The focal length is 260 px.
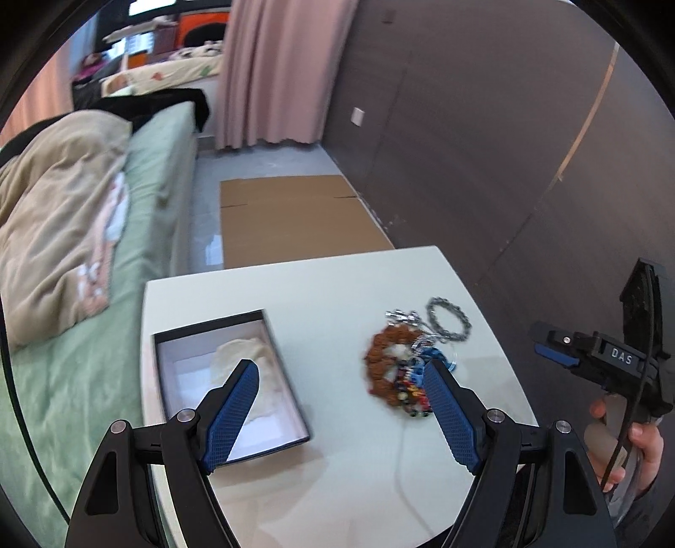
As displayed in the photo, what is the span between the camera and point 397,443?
220 millimetres

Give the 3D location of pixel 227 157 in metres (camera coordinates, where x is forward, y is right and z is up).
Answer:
(1.290, -0.663, 0.806)

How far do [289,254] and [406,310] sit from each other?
68.6 centimetres

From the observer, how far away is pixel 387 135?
0.96 metres

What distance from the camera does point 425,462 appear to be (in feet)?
0.69

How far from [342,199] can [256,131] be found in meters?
0.72

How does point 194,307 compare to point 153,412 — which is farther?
point 194,307

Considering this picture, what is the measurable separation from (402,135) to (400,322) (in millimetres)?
889

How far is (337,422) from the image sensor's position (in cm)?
22.5

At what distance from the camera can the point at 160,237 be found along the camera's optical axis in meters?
0.39

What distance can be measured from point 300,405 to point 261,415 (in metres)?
0.04

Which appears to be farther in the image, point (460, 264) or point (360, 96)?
point (360, 96)

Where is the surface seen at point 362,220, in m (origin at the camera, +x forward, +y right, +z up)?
(1.147, 0.104, 0.331)

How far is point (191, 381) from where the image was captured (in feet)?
0.69

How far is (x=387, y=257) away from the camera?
37.1cm

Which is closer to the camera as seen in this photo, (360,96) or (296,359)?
(296,359)

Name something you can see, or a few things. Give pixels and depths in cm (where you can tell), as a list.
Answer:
- pale crumpled wad (230, 356): 21.1 cm
- white tabletop (346, 290): 32.1 cm
- flattened cardboard sheet (295, 219): 105.5 cm
- bed (160, 168): 43.5 cm
- black box (190, 379): 21.1 cm
- brown bead bracelet (388, 350)

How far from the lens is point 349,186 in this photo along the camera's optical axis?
51.75 inches
